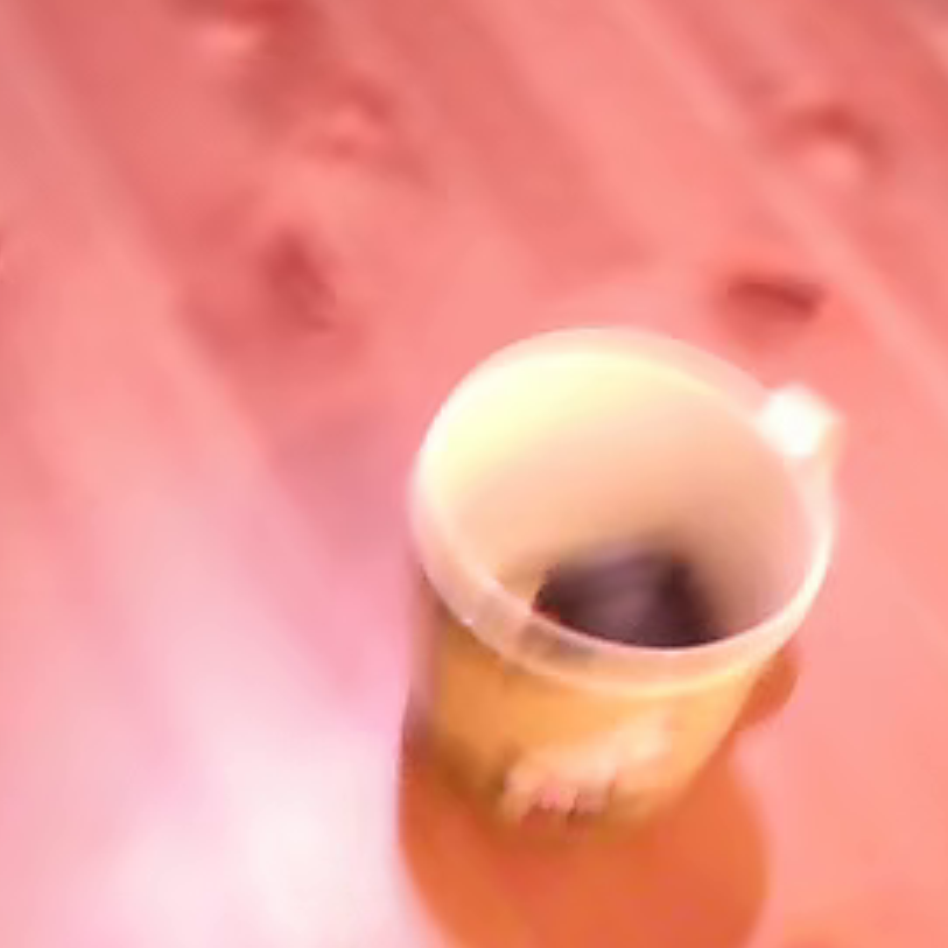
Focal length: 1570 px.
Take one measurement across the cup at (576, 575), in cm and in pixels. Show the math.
Physical size ≈ 7.3 cm
Edge pixels: (421, 575), (823, 575)
Size in pixels = 823 − 421 = 402 px
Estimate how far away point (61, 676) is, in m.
0.36
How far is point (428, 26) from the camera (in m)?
0.49
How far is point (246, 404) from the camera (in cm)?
40.5
